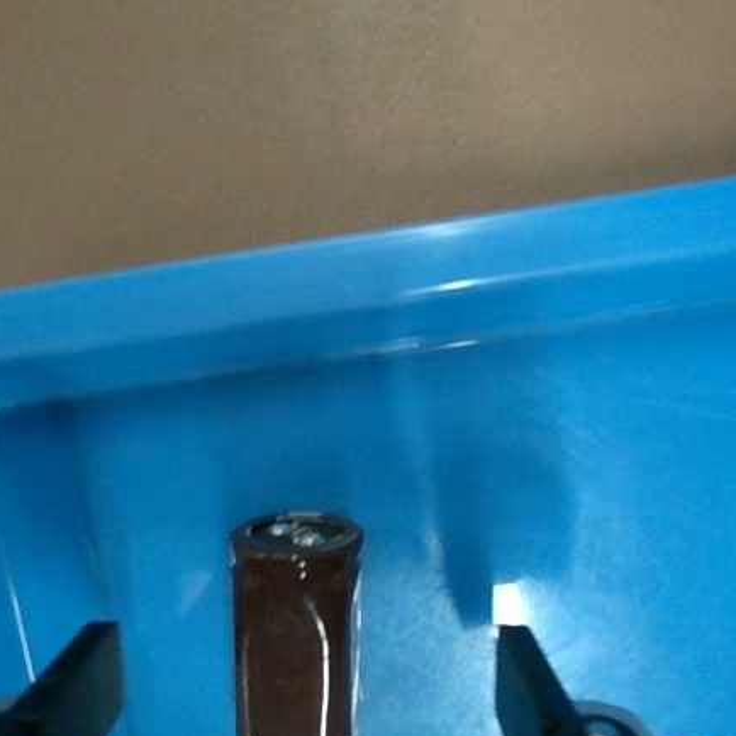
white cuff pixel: not in frame
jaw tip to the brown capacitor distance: 3 cm
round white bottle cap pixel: no round white bottle cap visible
